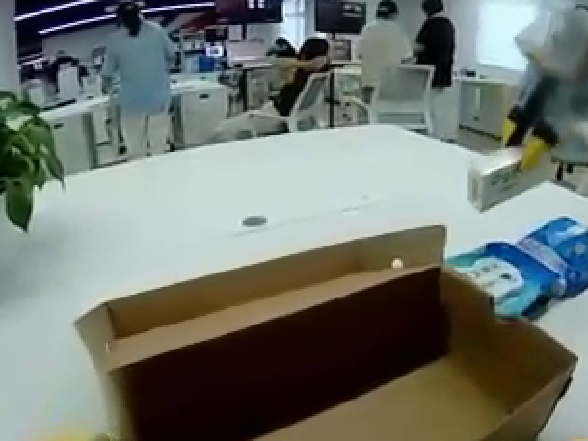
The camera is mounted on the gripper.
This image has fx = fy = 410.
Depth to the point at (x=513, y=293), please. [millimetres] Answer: 387 mm
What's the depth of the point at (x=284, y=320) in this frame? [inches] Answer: 11.3 in
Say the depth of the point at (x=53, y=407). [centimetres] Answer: 30.8 cm
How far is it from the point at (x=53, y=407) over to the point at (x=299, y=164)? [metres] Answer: 0.743 m
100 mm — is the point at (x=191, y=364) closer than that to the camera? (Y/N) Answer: N
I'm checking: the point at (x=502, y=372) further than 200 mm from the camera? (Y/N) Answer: Y
